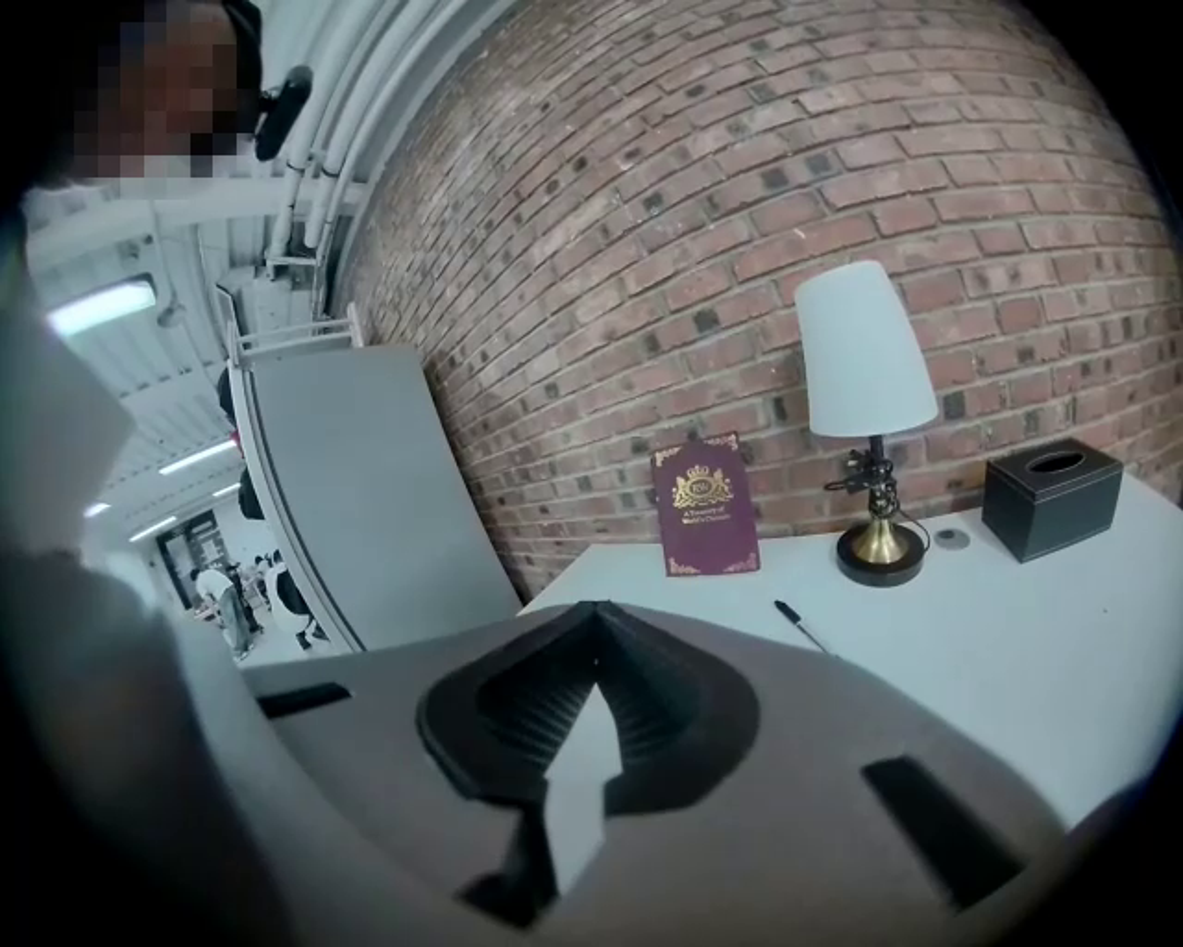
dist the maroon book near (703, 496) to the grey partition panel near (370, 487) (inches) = 32
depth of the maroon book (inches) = 17
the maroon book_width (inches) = 6
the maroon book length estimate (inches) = 8
